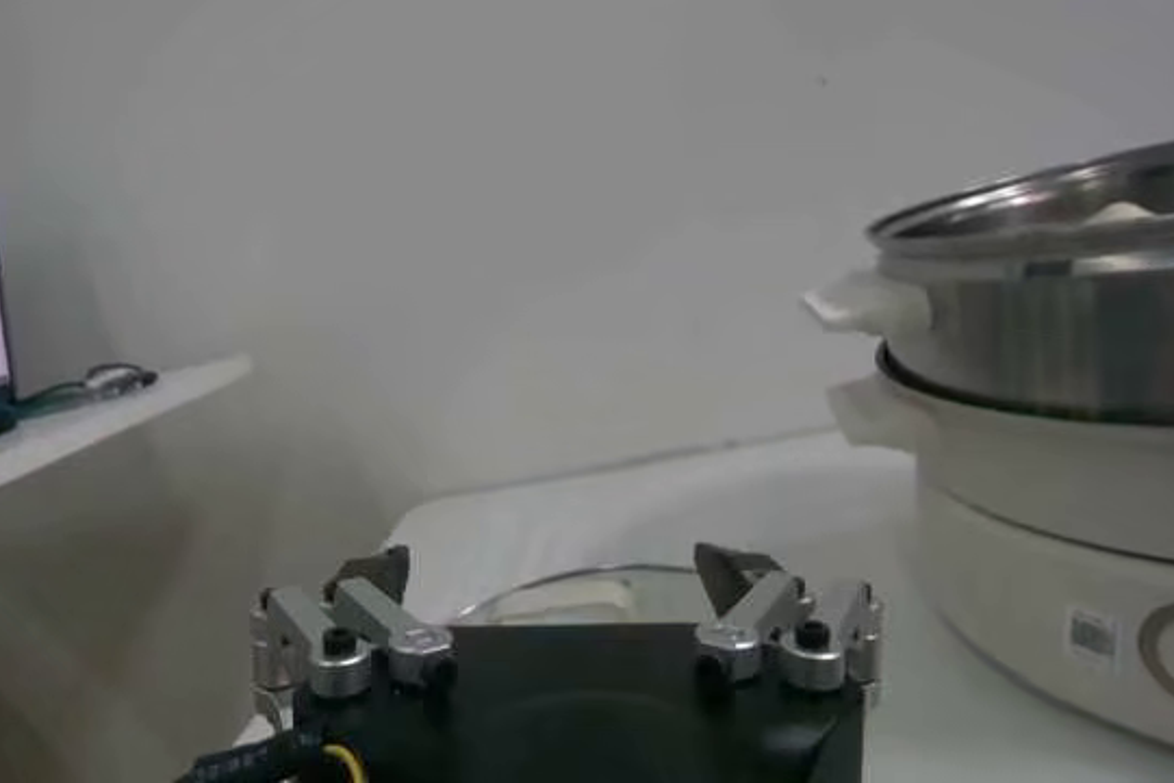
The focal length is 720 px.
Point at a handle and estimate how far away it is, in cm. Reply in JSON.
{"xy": [869, 304], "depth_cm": 33.2}
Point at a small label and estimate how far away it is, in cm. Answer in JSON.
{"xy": [1090, 630], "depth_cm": 29.0}
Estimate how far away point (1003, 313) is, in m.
0.28
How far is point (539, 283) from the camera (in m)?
0.72
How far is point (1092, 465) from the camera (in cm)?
27.0
